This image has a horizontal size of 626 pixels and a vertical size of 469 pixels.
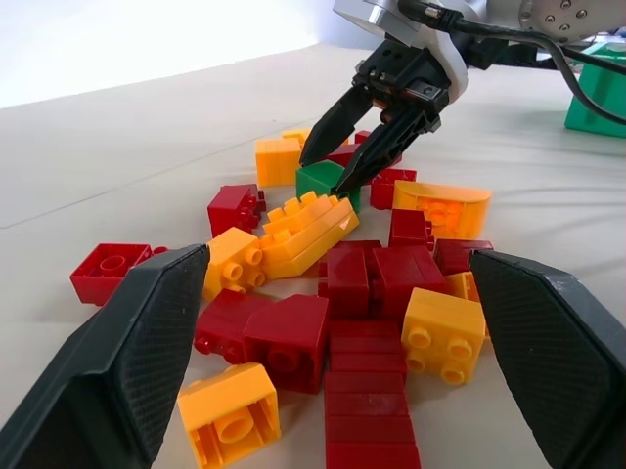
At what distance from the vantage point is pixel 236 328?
0.167 m

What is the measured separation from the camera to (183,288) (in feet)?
0.276

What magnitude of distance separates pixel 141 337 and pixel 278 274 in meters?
0.154

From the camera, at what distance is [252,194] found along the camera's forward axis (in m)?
0.268

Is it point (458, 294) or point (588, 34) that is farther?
point (588, 34)

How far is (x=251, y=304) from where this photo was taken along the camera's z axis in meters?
0.181

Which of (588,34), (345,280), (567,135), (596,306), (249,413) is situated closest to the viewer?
(596,306)

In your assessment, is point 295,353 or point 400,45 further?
point 400,45

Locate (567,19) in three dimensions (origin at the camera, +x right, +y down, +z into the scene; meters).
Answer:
(0.161, -0.137, 0.241)

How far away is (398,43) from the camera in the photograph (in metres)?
0.249

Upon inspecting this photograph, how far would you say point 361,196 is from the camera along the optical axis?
303mm

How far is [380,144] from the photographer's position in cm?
26.0

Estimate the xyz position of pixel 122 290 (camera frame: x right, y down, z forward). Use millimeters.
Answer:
(-35, 10, 70)

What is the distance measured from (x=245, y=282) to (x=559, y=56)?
235mm

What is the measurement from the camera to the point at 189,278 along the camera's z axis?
0.089m

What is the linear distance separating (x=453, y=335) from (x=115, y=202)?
0.275 meters

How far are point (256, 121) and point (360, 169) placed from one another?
0.840 feet

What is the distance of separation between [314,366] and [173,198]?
0.702 feet

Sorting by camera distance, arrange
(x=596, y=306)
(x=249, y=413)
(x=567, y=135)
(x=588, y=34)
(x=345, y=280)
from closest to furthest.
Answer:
(x=596, y=306) < (x=249, y=413) < (x=345, y=280) < (x=588, y=34) < (x=567, y=135)

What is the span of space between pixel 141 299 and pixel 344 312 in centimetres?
11.9

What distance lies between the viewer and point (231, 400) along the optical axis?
12.4 cm

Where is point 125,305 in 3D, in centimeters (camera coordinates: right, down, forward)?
(-3.2, 1.2, 6.6)

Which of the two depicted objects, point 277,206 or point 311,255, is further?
point 277,206
